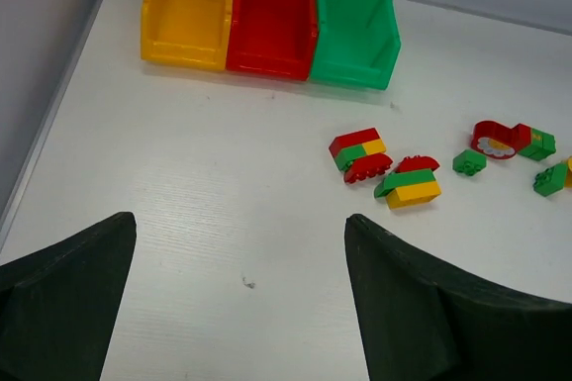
### Comparing the green container at pixel column 357, row 48 with the small green lego at pixel column 469, row 162, which is smaller in real life?
small green lego

### The green container at pixel column 357, row 48 is the goal: which vertical direction on screen gets the small green lego at pixel column 469, row 162 there?
up

### The small green lego at pixel column 469, row 162 is the target. Which way does the green container at pixel column 357, row 48 have to move in the image to reach it, right or left?
right

### in the image, relative to the small green lego at pixel column 469, row 162, is the red curved lego at pixel column 366, row 167 left or right?
left

### With respect to the red curved lego at pixel column 366, row 167, does the green container at pixel column 357, row 48 appear down or up in the frame?
up

